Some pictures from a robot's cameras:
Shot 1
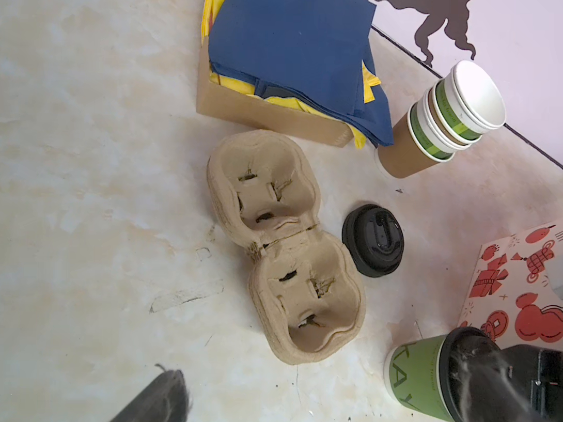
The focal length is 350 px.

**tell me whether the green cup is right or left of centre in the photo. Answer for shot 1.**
Right.

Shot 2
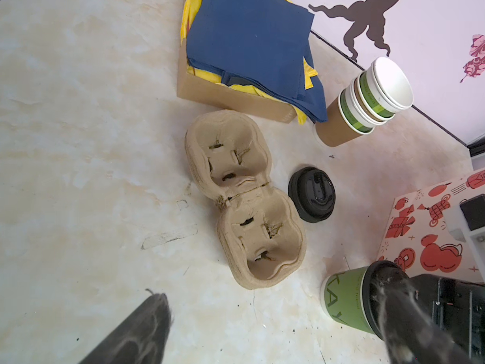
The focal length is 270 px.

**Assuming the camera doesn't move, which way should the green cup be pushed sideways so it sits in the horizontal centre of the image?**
Left.

